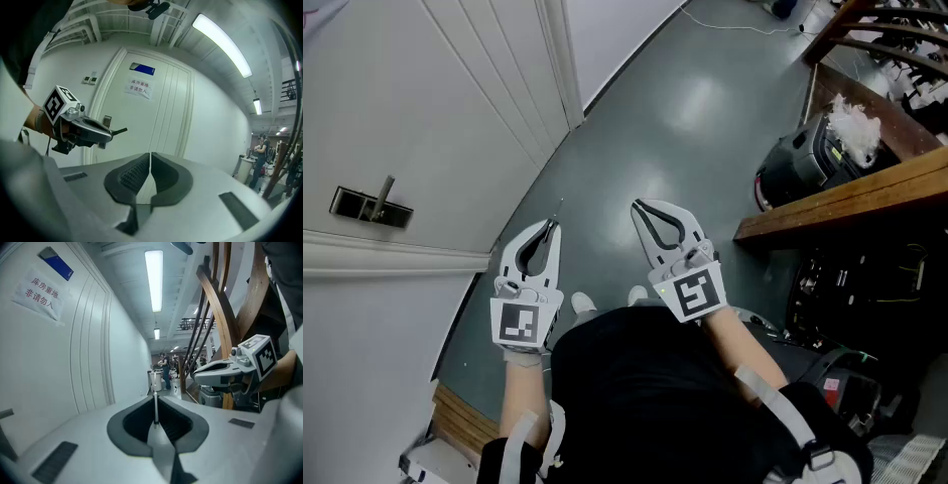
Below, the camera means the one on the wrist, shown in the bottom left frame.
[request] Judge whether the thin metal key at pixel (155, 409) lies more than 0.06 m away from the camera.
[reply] yes
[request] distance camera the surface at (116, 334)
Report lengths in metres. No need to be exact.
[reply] approx. 1.1 m
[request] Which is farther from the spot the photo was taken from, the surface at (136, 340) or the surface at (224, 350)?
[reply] the surface at (136, 340)
